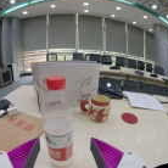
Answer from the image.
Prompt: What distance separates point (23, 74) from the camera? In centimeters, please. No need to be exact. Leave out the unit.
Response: 441

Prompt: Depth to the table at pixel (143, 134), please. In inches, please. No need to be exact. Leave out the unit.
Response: 14

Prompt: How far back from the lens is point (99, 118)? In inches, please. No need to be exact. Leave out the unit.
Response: 16

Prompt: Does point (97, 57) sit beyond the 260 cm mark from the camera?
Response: yes

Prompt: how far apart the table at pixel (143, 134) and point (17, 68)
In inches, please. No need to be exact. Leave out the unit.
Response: 173

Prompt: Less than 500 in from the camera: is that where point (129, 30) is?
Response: yes

